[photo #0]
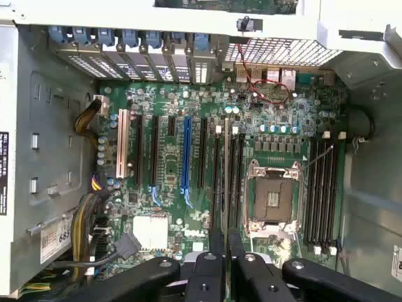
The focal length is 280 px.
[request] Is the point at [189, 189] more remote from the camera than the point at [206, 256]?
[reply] yes
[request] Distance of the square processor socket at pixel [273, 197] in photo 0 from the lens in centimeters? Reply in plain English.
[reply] I'd say 35 cm.
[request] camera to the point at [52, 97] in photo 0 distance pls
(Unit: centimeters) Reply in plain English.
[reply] 26 cm from the camera.
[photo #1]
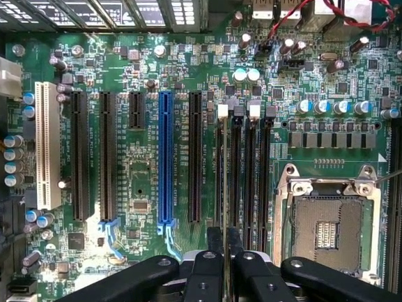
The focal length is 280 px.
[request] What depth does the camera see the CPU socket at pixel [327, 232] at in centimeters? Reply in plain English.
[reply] I'd estimate 19 cm.
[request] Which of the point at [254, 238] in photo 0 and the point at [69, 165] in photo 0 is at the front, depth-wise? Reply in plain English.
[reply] It's the point at [69, 165] in photo 0.
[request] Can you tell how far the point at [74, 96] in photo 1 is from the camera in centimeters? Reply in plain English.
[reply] I'd estimate 18 cm.
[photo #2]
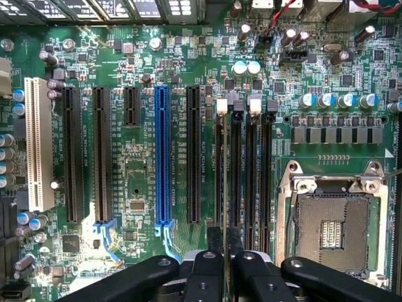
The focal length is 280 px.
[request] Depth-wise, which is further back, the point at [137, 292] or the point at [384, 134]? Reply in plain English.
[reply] The point at [384, 134] lies farther out.
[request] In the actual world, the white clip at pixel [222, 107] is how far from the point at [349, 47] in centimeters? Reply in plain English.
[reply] 10 cm or so.
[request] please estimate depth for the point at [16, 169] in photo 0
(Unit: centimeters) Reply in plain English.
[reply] Close to 21 cm.
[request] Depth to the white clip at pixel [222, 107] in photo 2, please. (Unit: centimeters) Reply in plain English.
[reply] Depth: 17 cm.
